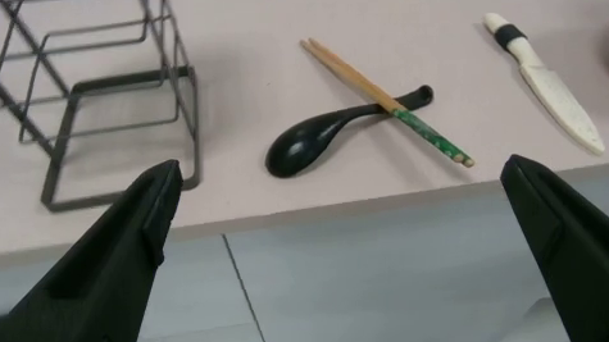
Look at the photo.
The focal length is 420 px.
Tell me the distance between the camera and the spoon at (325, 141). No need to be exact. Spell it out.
Thirty-two centimetres

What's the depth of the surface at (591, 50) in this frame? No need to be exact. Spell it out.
Forty centimetres

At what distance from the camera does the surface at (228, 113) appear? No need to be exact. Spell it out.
Thirty-seven centimetres

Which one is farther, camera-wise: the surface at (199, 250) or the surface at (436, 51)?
The surface at (436, 51)

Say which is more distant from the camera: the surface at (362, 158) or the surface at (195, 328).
The surface at (195, 328)

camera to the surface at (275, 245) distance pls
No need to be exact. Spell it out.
Thirty-four centimetres

